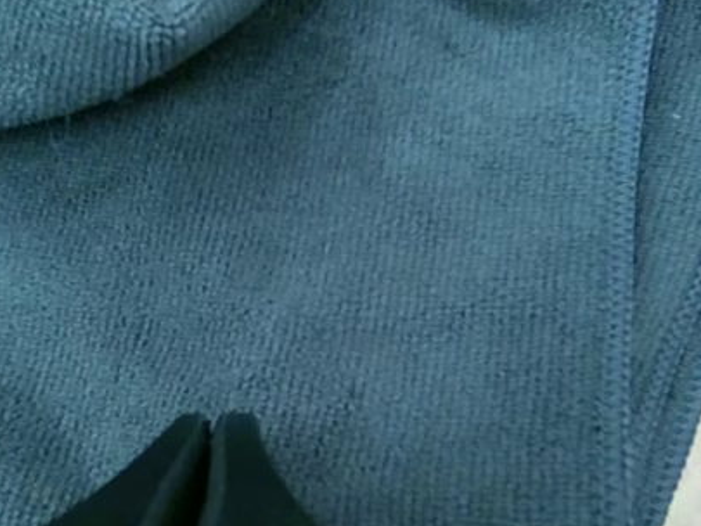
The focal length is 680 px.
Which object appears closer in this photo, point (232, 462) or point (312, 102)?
point (232, 462)

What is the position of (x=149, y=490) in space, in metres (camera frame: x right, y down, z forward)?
(-0.025, 0.028, 0.080)

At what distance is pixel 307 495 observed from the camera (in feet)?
0.420

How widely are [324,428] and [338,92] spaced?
0.243ft

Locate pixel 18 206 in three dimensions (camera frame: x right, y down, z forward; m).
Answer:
(-0.076, -0.013, 0.149)

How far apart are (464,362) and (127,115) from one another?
9.2cm

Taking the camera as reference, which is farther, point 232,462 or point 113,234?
point 113,234

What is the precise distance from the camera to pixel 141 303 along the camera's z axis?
0.143 meters

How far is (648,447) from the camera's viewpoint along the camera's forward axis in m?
0.138

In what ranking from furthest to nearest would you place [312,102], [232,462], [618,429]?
[312,102] > [618,429] > [232,462]

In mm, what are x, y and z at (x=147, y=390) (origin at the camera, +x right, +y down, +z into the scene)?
(-42, 26, 137)

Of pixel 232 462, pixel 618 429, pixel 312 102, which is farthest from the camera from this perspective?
pixel 312 102

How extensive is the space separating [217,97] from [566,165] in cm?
7.8

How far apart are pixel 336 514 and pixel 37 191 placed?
0.318 feet

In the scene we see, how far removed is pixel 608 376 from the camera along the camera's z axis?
5.32 inches

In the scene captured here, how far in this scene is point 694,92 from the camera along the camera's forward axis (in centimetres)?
15.4

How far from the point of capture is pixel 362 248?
0.474ft

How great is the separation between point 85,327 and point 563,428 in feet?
0.327

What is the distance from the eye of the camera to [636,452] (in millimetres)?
137

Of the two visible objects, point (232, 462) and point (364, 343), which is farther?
point (364, 343)

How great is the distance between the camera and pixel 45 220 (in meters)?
0.148

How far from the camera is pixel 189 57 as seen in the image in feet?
0.507
